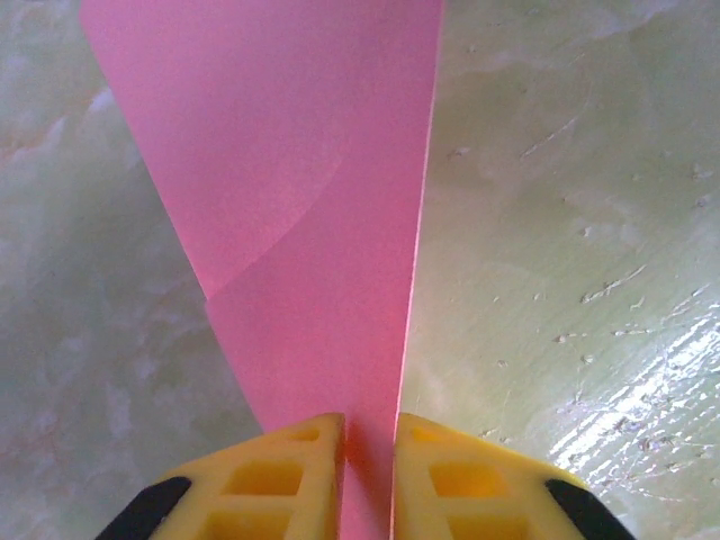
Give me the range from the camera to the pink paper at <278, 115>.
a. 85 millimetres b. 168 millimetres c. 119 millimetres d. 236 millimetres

c. 119 millimetres

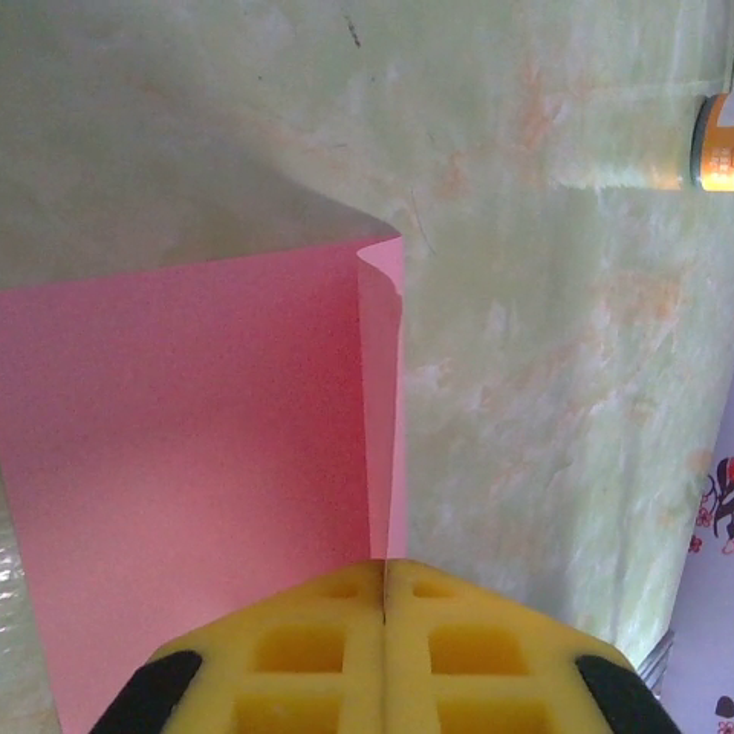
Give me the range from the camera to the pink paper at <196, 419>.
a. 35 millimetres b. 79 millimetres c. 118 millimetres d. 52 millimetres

c. 118 millimetres

